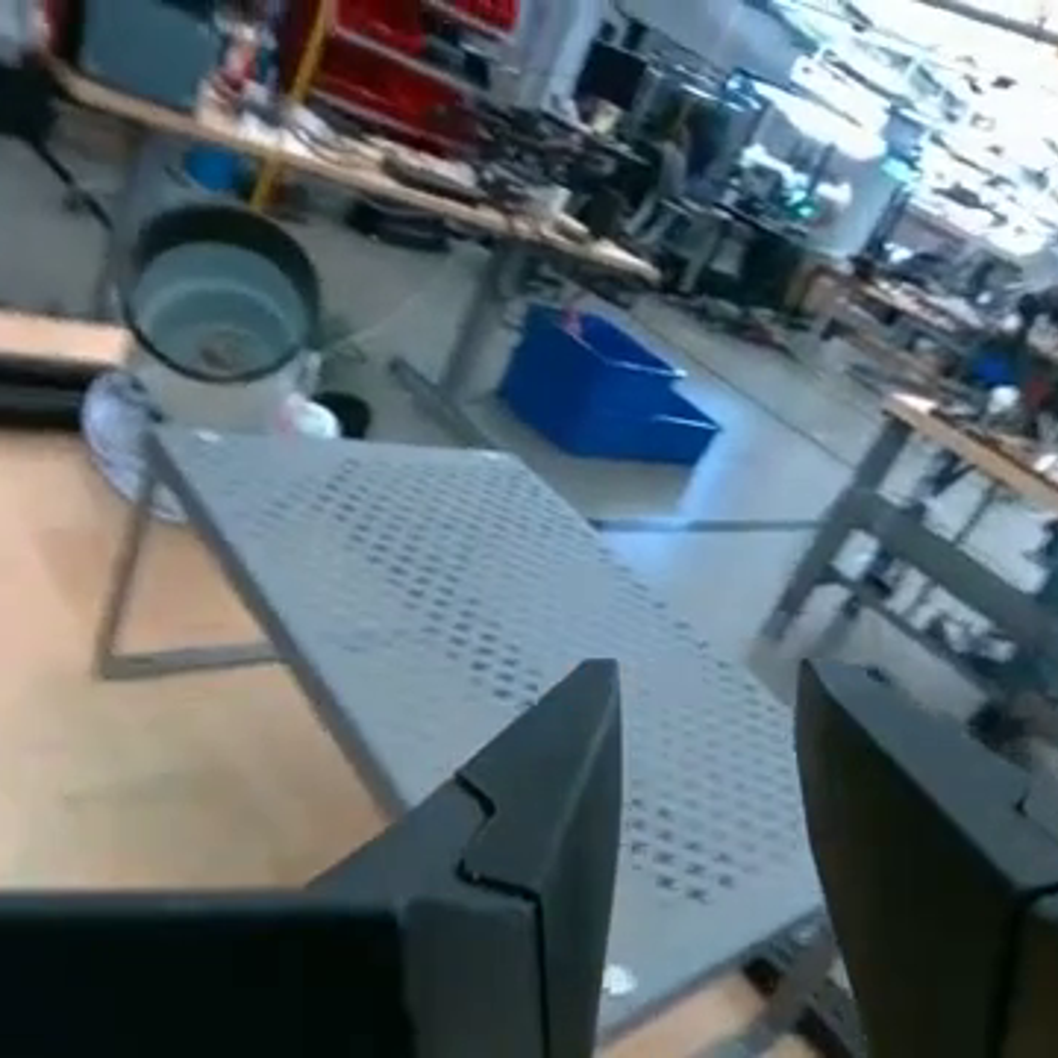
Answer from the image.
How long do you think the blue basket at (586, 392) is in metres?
Probably 0.84 m.
